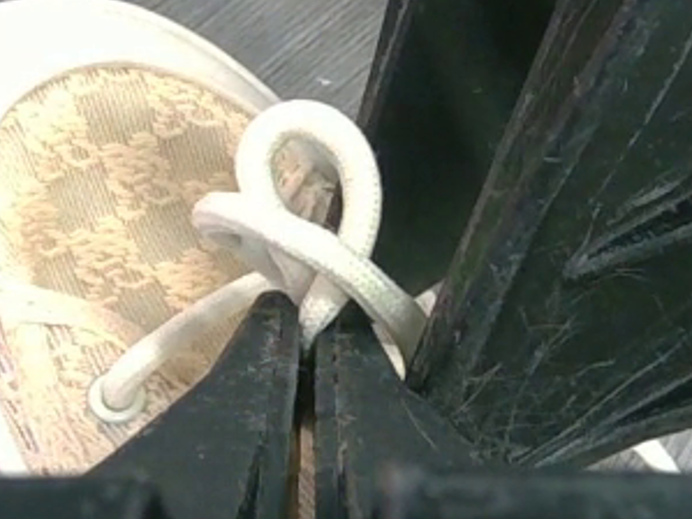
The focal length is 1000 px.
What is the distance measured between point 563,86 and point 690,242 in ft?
0.076

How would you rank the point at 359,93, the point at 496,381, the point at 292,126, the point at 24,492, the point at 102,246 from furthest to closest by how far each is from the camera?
the point at 359,93, the point at 102,246, the point at 292,126, the point at 496,381, the point at 24,492

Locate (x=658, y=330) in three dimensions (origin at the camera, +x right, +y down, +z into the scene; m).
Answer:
(0.036, 0.008, 0.116)

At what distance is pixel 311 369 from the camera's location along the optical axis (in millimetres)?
120

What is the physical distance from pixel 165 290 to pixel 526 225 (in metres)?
0.099

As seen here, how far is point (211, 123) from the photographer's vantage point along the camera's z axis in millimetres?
193

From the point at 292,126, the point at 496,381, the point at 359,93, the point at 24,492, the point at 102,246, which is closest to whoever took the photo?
the point at 24,492

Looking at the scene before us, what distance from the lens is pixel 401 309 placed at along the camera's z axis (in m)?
0.129

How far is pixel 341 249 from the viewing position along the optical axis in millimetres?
132

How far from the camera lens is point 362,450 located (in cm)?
9.0

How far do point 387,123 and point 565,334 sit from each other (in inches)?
2.31

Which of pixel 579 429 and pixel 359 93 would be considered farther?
pixel 359 93

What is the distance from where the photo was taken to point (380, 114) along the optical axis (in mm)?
160

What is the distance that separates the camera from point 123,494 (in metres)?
0.036

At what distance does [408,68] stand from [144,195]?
0.207 feet

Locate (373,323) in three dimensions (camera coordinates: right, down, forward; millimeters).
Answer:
(4, 8, 132)

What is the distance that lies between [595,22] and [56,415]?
10.3 cm

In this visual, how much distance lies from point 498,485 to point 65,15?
0.576ft

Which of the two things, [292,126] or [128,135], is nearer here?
[292,126]

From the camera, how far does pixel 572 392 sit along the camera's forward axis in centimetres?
11.7

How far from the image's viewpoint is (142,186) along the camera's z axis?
0.193m

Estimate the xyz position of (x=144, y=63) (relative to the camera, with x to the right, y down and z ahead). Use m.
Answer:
(-0.039, -0.038, 0.191)

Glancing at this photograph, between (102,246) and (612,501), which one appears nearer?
(612,501)
